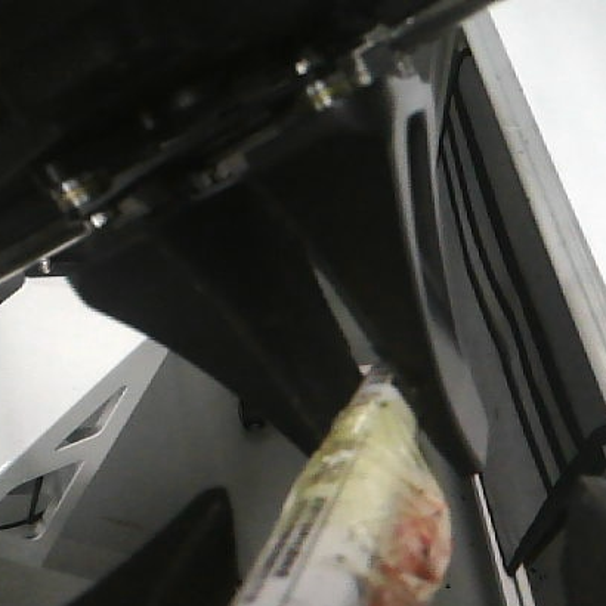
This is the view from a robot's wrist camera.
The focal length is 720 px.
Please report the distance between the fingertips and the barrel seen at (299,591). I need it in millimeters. Around 44 millimetres
